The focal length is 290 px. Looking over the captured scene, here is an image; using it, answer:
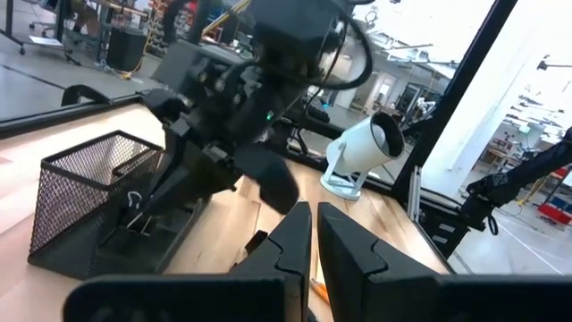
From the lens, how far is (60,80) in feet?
8.650

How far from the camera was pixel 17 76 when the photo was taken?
2.441 meters

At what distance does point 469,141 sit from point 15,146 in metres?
3.993

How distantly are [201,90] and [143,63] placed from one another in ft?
13.202

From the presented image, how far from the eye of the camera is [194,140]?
0.795ft

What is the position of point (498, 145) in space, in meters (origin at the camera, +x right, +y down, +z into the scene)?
(2.487, -0.222, 3.395)

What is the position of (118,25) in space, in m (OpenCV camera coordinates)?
(-2.014, -1.640, 3.392)

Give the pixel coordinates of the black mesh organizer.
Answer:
(89,182)

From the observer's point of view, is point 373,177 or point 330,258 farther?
point 373,177

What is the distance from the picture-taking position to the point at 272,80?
0.238m

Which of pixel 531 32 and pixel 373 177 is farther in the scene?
pixel 531 32

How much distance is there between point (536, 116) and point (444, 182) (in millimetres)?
1196

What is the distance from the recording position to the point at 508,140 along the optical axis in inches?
132.03

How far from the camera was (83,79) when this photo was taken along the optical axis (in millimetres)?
2862

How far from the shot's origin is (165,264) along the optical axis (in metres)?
0.300

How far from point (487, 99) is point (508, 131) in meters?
0.460

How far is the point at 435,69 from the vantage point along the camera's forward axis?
314.2 cm
